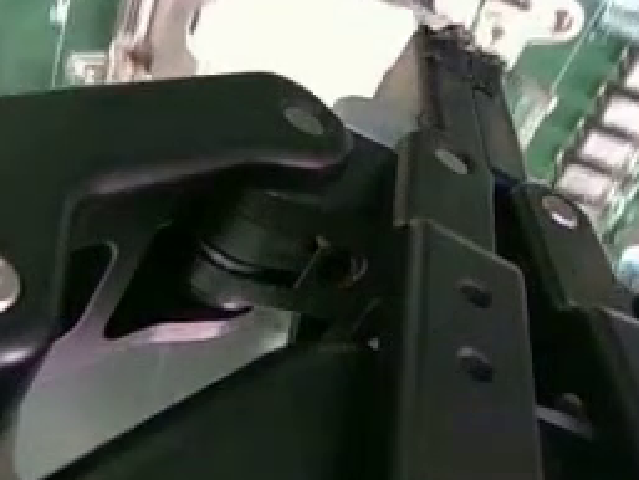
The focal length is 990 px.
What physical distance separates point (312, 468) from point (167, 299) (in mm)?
39

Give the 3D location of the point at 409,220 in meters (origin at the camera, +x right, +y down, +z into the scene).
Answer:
(0.010, -0.002, 0.105)

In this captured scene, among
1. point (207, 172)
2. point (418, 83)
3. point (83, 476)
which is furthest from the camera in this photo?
point (418, 83)

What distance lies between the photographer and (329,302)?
0.375 ft

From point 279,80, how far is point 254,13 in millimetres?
90

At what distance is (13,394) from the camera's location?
3.01 inches

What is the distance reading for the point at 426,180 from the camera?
4.53 inches

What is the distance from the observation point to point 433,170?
0.118 meters

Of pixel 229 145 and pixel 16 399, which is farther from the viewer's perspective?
pixel 229 145

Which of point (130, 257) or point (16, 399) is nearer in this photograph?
point (16, 399)

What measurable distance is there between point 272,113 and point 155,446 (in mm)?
49

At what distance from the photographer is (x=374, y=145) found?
12.5 cm

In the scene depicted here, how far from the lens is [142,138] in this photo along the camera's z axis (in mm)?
99

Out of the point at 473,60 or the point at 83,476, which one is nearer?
the point at 83,476

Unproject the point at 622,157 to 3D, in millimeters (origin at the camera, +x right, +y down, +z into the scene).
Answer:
(70, -19, 222)

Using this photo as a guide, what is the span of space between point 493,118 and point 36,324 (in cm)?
8.7

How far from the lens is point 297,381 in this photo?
0.086 metres

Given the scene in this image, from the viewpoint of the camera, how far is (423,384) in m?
0.079

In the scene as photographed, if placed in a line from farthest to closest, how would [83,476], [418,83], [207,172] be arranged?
[418,83], [207,172], [83,476]

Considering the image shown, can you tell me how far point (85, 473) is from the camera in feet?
0.232

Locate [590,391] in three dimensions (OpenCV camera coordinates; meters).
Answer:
(0.026, 0.015, 0.096)

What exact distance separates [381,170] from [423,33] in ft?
0.143
